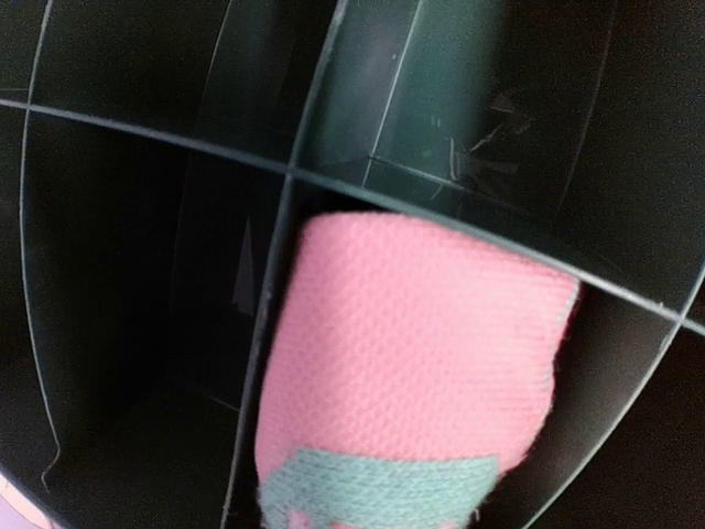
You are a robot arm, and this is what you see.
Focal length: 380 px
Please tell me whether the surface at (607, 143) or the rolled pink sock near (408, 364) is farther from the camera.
I think the surface at (607, 143).
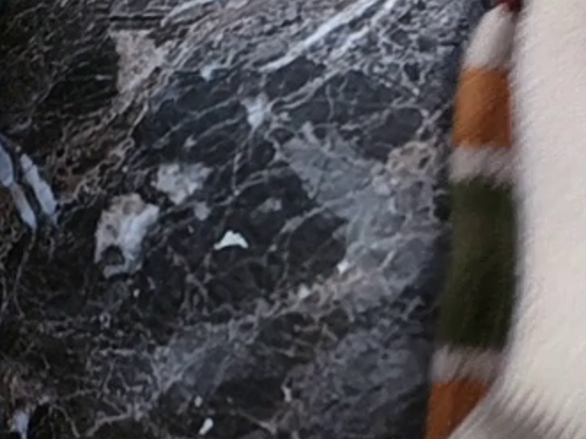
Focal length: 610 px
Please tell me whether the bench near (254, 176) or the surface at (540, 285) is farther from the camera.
I think the bench near (254, 176).
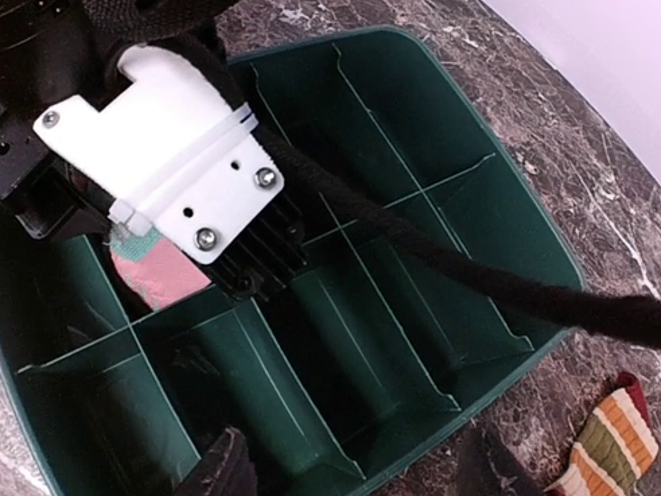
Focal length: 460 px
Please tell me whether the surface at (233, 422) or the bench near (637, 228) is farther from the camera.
I think the bench near (637, 228).
